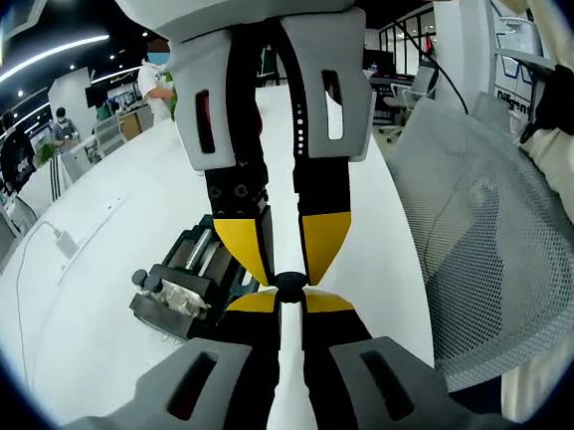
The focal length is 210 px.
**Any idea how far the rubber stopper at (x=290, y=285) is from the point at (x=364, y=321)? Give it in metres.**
0.112m

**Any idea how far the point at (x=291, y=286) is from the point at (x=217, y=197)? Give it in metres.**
0.063m

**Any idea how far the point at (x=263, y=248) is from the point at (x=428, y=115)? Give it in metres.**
0.368m

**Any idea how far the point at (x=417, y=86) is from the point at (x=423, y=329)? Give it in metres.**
2.262m

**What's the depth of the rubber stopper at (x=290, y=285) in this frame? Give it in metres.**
0.114m

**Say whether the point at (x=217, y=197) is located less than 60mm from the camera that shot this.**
nope

